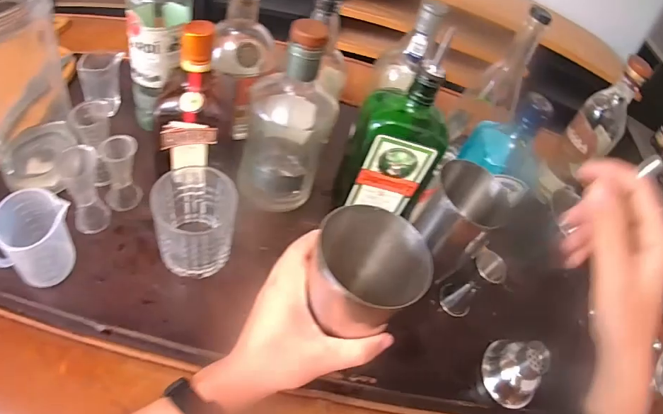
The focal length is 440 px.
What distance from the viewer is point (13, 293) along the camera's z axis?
38.0 cm

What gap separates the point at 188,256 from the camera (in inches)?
15.69

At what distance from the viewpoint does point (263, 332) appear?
0.321 meters

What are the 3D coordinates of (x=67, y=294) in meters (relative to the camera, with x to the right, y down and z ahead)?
(-0.279, 0.090, 0.398)

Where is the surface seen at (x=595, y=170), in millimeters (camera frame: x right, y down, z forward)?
(172, -28, 242)

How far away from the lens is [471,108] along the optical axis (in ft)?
1.911

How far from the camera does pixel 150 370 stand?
37.0cm

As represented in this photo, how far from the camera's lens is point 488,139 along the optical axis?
46.6 cm

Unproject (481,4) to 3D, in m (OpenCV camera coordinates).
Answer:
(0.619, -0.788, 1.510)

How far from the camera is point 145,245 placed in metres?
0.454

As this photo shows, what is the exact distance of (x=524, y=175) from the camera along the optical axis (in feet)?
1.552

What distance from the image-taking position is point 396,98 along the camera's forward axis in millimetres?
438
